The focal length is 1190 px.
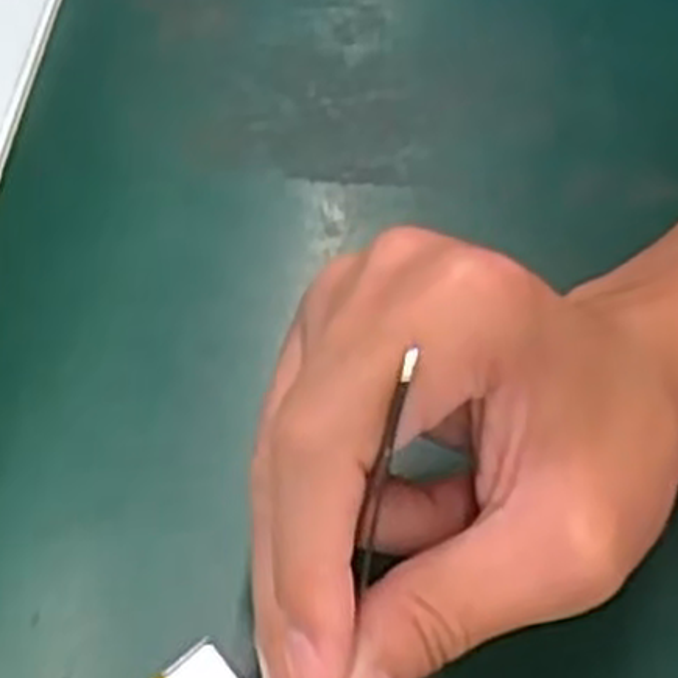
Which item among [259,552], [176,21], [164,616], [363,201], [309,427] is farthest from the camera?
[176,21]

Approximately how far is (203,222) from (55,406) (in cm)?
8.2

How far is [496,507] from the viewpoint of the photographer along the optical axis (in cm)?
26.2

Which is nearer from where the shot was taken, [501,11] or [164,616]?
[164,616]

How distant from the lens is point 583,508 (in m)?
0.257

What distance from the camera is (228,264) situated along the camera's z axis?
0.389 meters

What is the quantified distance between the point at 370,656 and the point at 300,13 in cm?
27.7

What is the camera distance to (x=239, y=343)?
0.370 metres

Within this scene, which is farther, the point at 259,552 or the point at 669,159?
the point at 669,159

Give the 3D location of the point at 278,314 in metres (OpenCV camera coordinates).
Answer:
(-0.019, -0.008, 0.379)

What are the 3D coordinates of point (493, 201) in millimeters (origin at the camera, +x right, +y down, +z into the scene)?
(53, -47, 412)

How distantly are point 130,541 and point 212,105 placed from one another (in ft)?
0.549

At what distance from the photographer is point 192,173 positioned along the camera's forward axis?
40.5cm

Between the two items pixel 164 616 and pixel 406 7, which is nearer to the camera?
pixel 164 616

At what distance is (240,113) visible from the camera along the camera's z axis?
1.385ft

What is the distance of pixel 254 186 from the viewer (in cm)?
40.3

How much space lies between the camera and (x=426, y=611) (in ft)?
0.839

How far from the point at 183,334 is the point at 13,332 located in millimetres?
52

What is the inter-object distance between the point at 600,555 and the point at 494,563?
0.071ft

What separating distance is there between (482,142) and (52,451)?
0.607 ft

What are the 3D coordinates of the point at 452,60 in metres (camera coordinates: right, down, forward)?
(0.043, -0.105, 0.442)

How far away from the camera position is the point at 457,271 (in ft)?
0.812

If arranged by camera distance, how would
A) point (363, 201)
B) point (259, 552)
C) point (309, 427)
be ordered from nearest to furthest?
point (309, 427) < point (259, 552) < point (363, 201)
